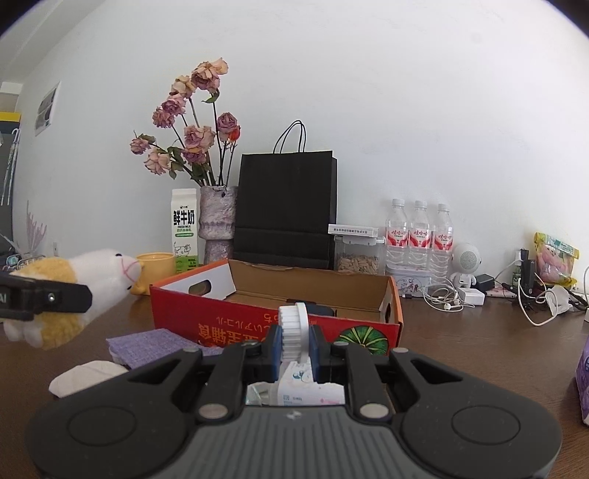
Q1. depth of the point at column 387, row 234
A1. 668 mm.

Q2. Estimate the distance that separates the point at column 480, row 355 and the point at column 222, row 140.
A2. 694 mm.

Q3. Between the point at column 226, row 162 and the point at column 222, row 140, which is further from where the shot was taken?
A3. The point at column 226, row 162.

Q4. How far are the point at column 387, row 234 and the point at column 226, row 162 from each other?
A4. 512 mm.

